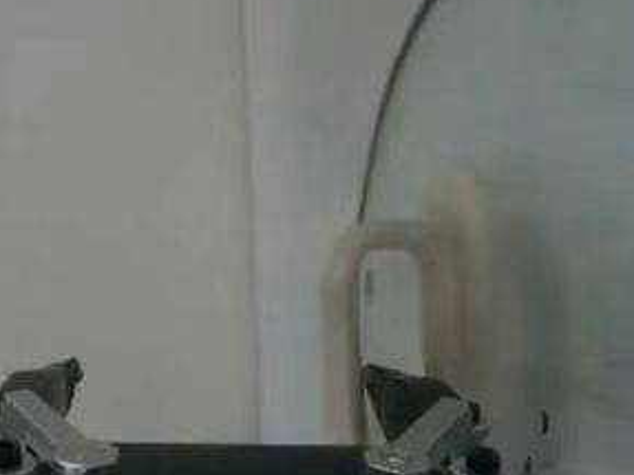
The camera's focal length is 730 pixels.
[INFO] 3D dist the spot at (91, 252) to the spot at (489, 135): 38.4cm
[INFO] lens-to-spot at (374, 60) distance: 35.6cm
[INFO] the spot at (606, 471)–the spot at (621, 334) distance: 4.0cm
[INFO] the spot at (621, 334) z-depth: 21.3cm
[INFO] measured depth of the spot at (241, 195): 59.4cm
[INFO] the spot at (91, 252) depth (from camera): 56.2cm
[INFO] Euclidean the spot at (374, 60)–the spot at (458, 133): 8.7cm
